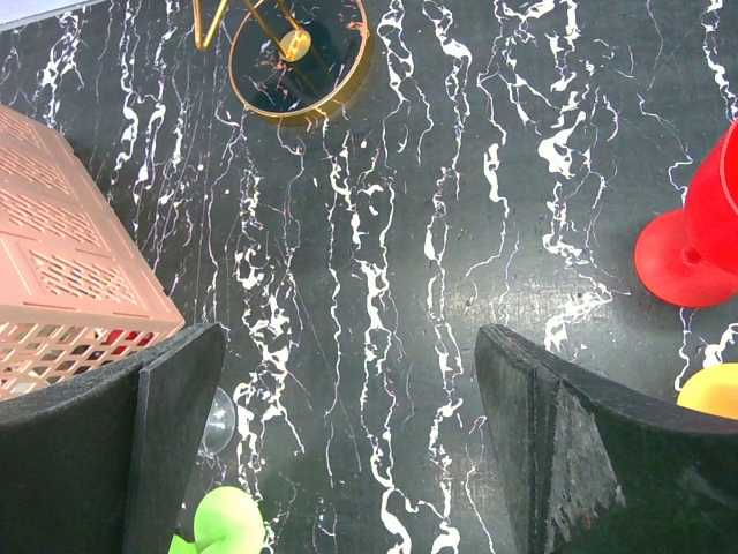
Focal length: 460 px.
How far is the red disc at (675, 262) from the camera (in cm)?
32.3
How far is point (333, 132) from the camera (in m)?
0.448
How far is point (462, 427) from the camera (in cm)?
36.6
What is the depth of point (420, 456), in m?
0.373
